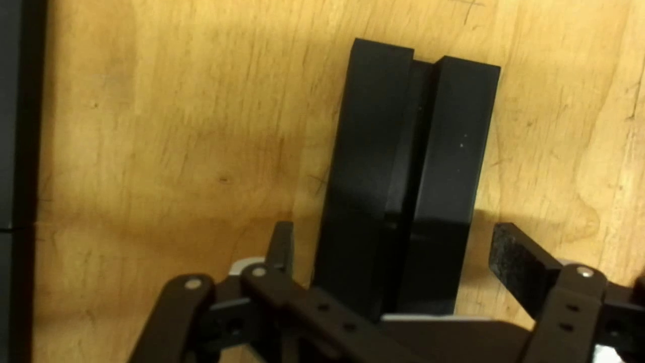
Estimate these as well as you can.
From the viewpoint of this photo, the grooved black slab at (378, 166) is 15.8 centimetres away.
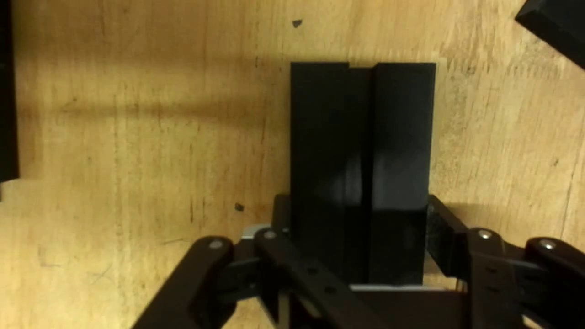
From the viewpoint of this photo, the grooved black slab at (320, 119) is 14.3 centimetres away.
